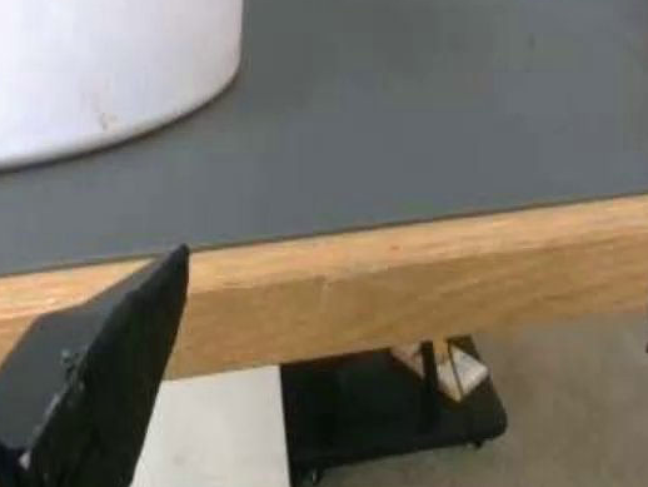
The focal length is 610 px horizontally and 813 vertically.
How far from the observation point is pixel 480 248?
19.6cm

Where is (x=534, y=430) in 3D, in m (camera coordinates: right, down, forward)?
(0.460, 0.304, 1.277)

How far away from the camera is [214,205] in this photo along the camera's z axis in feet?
0.733

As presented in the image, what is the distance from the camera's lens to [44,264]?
201 millimetres

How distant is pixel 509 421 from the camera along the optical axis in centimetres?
130.0

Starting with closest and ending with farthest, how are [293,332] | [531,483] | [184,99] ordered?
[293,332], [184,99], [531,483]

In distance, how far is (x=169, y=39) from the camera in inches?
10.45

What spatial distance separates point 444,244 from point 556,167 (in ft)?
0.218

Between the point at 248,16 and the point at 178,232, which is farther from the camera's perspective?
the point at 248,16

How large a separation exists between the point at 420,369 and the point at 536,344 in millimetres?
364

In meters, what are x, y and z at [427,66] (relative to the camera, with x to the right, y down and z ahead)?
(0.058, -0.073, 0.337)

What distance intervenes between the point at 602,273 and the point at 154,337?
15.3cm

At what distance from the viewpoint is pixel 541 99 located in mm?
287

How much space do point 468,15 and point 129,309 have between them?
362mm

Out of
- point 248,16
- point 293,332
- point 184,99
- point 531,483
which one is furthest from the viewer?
point 531,483

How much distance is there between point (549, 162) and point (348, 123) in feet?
0.292

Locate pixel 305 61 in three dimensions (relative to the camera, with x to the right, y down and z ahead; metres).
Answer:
(-0.009, -0.077, 0.352)

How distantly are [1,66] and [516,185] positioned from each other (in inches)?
7.48

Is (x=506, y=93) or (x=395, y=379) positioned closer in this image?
(x=506, y=93)

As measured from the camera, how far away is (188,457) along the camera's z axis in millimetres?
1059

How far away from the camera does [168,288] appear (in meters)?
0.125

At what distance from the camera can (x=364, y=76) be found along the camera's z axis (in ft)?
1.070

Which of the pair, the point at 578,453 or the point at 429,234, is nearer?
the point at 429,234
